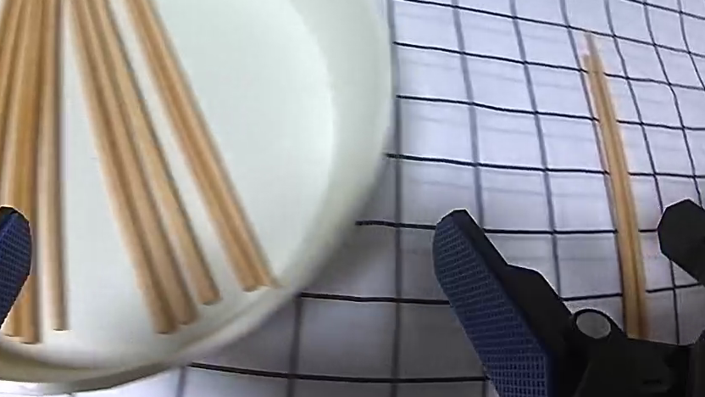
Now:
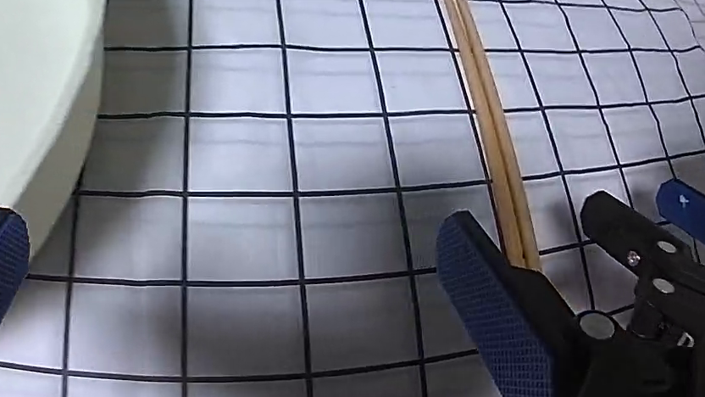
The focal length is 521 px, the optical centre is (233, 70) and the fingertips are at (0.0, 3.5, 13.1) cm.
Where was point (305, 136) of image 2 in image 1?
[488, 183]
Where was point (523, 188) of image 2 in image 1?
[639, 239]
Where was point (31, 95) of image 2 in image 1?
[277, 128]
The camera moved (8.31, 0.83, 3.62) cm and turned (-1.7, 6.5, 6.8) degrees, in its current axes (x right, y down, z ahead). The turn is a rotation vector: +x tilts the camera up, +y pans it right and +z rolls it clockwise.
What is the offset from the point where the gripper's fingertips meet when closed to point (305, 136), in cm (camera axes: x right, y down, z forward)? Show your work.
Same point in image 1: (488, 183)
Lens distortion: too large to triangulate
Depth ≈ 23.7 cm
Right of the camera = (x - centre x) * depth / focal length = (305 - 233) * 23.7 / 521 = 3.3 cm
Down from the camera = (y - centre y) * depth / focal length = (136 - 70) * 23.7 / 521 = 3.0 cm
From the fingertips = (right, down, depth) - fingertips = (3.3, 3.0, 23.7) - (0.0, 3.5, 13.1) = (3.3, -0.5, 10.6) cm
Is that point where the fingertips would close? no
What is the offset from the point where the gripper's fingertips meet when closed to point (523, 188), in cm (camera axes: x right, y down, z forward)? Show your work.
Same point in image 1: (639, 239)
Lens distortion: too large to triangulate
Depth ≈ 21.9 cm
Right of the camera ≈ 14.0 cm
Down from the camera ≈ 5.7 cm
From the fingertips = (right, down, depth) - fingertips = (14.0, 5.7, 21.9) - (0.0, 3.5, 13.1) = (14.0, 2.2, 8.8) cm
Is that point where the fingertips would close? no
